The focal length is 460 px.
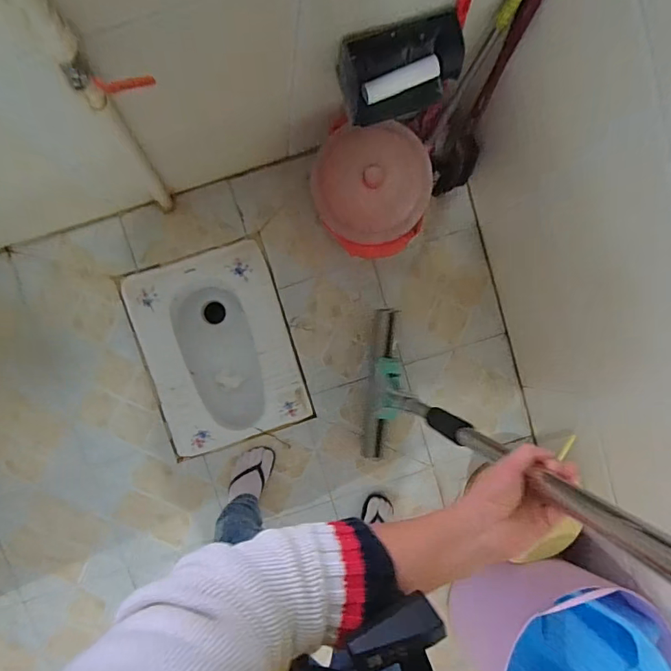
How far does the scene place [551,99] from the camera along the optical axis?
3.204ft

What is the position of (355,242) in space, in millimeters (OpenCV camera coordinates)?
(37, -194, 1063)

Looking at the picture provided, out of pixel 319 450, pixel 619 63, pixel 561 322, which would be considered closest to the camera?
pixel 619 63

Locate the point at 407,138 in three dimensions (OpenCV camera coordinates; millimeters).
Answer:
(139, -390, 1029)

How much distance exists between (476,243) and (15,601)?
152.2cm

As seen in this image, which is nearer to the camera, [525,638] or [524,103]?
[524,103]

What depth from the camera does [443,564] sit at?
1.152 ft

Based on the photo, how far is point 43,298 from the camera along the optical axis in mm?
1150

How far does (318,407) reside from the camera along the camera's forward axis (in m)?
1.234

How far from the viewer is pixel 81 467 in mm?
1161

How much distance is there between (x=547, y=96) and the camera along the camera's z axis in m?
0.979

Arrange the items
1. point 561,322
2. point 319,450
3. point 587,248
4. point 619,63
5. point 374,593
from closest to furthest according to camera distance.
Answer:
point 374,593, point 619,63, point 587,248, point 561,322, point 319,450

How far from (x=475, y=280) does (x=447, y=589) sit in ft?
2.820

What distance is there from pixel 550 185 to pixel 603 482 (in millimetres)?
658

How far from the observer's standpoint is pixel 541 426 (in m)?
1.247

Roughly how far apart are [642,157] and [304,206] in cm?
68.4

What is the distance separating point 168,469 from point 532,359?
3.265 feet

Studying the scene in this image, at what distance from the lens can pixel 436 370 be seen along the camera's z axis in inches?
50.11

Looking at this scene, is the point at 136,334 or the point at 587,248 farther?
the point at 136,334

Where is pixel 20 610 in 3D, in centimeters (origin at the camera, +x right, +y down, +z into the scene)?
(-81.8, 71.1, 102.1)

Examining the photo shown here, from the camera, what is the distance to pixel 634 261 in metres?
0.896

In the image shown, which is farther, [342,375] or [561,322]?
[342,375]

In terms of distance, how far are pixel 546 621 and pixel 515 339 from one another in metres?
0.731
